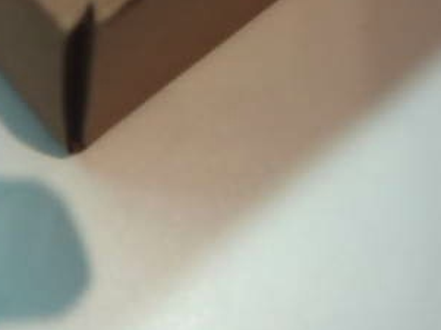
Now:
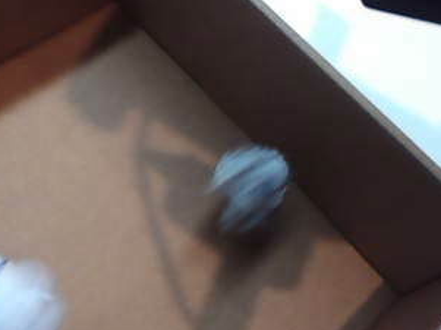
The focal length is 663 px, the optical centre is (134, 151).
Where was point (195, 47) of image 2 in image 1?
out of view
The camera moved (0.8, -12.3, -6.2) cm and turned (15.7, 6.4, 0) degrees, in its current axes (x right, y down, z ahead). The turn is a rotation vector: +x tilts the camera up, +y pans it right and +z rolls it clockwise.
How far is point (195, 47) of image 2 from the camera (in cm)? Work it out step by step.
In image 1: out of view, so can't triangulate
Depth ≈ 29.6 cm
